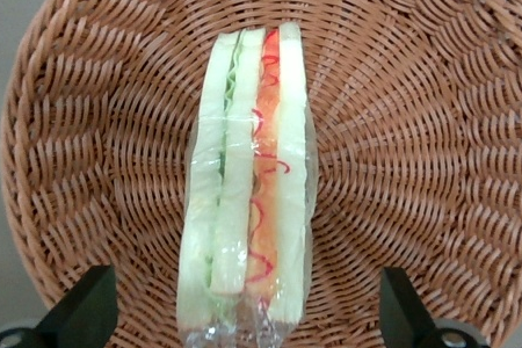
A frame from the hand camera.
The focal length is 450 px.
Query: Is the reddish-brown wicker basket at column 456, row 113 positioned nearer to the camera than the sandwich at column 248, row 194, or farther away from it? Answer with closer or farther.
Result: farther
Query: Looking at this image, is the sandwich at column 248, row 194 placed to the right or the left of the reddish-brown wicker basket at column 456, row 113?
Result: left
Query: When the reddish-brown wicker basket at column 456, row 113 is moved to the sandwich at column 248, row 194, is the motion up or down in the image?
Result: down
